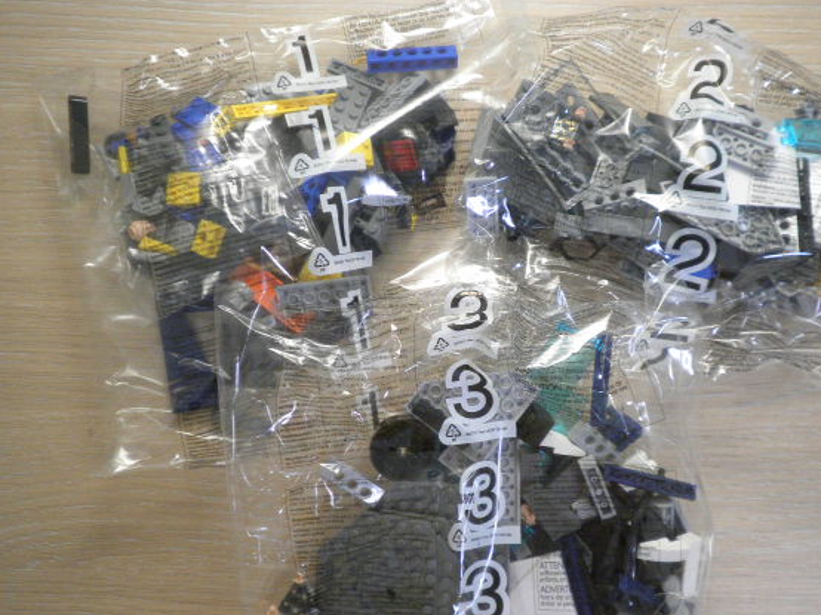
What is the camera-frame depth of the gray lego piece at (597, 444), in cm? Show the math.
Edges: (575, 423), (616, 461)
Physical span parallel to the image plane ≈ 2.8 cm
Span in the image = √((616 - 575)² + (461 - 423)²) = 56 px
Focal length ≈ 850 px
Distance = focal length · physical span / span in the image = 850 · 2.8 / 56 = 42.5 cm
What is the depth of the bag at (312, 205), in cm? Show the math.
Edges: (47, 117), (524, 25)
Physical span parallel to the image plane ≈ 25.0 cm
Span in the image = √((524 - 47)² + (117 - 25)²) = 486 px
Distance = focal length · physical span / span in the image = 850 · 25.0 / 486 = 43.7 cm
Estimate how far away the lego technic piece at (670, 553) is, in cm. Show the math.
Edges: (687, 532), (687, 599)
Physical span parallel to the image plane ≈ 3.4 cm
Span in the image = 599 - 532 = 67 px
Distance = focal length · physical span / span in the image = 850 · 3.4 / 67 = 43.1 cm
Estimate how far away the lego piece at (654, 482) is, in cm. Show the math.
Edges: (600, 469), (696, 493)
Physical span parallel to the image plane ≈ 5.1 cm
Span in the image = √((696 - 600)² + (493 - 469)²) = 99 px
Distance = focal length · physical span / span in the image = 850 · 5.1 / 99 = 43.8 cm
